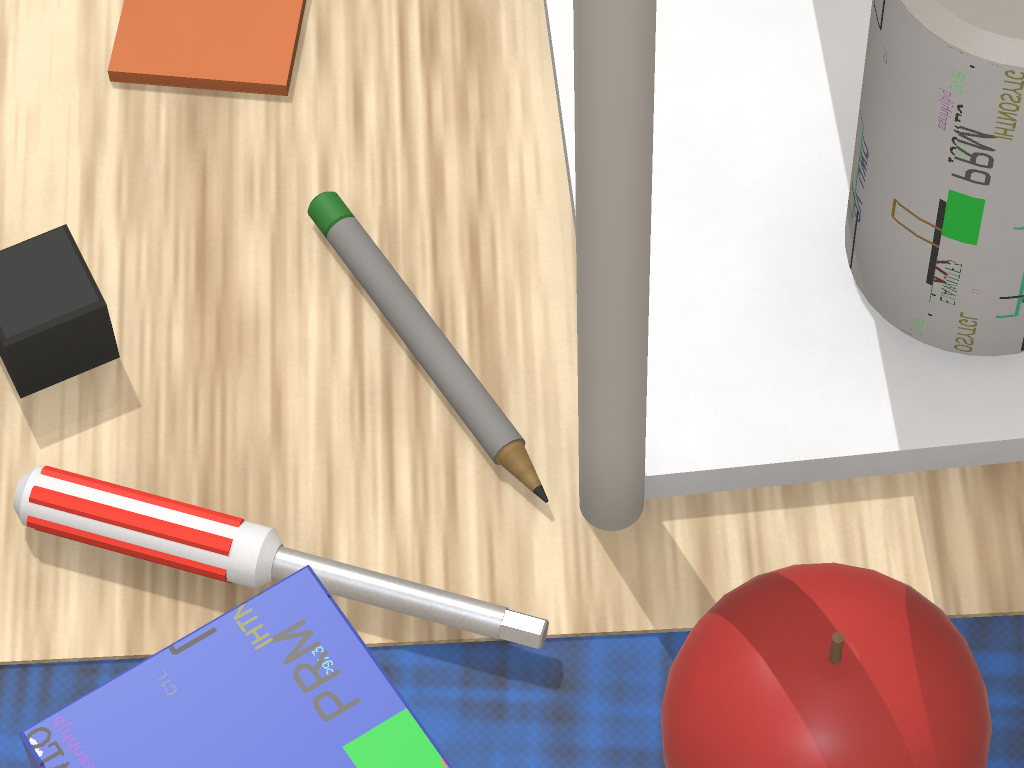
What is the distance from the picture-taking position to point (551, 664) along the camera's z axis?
71.9cm

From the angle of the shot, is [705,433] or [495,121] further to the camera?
[495,121]

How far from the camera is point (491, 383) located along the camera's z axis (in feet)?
2.48

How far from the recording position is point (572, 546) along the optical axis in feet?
2.40

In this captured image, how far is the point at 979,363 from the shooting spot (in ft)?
2.44

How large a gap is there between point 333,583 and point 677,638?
3.22 inches

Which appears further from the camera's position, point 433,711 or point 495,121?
point 495,121

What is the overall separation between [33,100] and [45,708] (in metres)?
0.17

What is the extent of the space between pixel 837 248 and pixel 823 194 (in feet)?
0.05

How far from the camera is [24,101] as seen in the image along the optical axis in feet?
2.64

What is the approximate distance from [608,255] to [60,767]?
15.5 cm

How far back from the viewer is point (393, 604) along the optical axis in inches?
28.15

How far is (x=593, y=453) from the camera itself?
706 millimetres

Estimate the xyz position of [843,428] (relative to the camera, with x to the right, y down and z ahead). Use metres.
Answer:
(0.079, 0.011, 0.735)

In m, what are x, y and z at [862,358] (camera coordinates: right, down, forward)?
(0.085, -0.006, 0.745)

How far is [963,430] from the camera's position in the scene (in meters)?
0.73

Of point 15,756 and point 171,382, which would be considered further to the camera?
point 171,382
